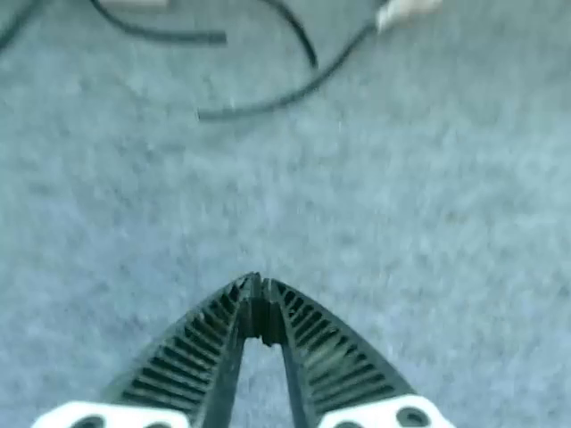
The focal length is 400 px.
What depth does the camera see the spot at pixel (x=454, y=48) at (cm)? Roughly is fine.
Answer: 24cm
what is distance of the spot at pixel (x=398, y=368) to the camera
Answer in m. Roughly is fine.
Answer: 0.16m
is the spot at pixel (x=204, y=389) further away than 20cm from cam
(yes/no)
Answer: No
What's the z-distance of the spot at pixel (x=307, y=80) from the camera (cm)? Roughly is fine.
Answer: 23cm
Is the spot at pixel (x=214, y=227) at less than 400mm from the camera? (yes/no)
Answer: Yes
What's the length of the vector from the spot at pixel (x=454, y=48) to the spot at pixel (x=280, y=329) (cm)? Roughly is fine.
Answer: 22cm
